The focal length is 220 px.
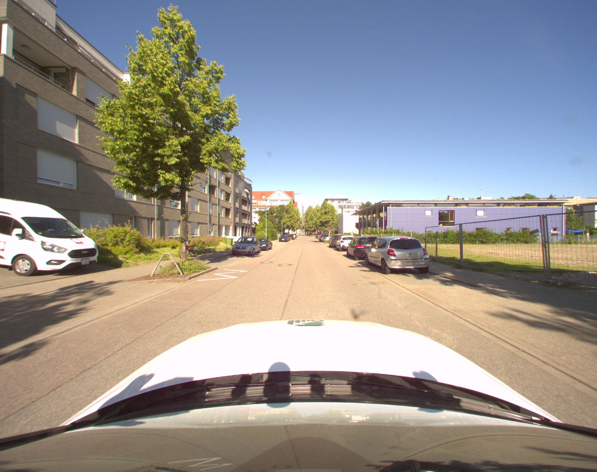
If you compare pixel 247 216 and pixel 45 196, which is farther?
pixel 247 216

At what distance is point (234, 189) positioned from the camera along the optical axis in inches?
1689

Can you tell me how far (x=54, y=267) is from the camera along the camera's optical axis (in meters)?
7.48

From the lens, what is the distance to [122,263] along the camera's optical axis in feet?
35.3

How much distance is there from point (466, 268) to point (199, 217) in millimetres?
29090

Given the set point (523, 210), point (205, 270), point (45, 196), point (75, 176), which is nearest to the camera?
point (205, 270)

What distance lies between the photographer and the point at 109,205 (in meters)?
16.2

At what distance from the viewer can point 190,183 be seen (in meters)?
8.87

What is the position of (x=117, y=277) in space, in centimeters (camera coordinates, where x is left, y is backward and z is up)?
(665, -801, -150)

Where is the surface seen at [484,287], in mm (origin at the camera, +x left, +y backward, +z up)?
(-4956, -6072, -1429)

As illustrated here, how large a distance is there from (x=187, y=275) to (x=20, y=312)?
13.6ft

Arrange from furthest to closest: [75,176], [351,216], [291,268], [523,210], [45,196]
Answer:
[351,216] > [523,210] > [75,176] > [45,196] > [291,268]

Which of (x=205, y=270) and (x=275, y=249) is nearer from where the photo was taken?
(x=205, y=270)

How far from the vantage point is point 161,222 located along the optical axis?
22075 millimetres

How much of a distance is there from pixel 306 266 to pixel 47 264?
9.31 metres

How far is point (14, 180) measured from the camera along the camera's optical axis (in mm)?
10929

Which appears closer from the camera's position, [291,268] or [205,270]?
[205,270]

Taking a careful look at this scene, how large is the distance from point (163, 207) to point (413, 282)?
2340cm

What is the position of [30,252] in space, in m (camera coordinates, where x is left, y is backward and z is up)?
(8.88, -7.30, -0.58)

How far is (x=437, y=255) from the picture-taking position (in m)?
14.3

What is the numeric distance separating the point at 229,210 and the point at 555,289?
41.7m

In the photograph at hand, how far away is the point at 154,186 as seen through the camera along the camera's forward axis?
908 cm

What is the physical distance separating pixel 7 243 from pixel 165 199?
4.78m
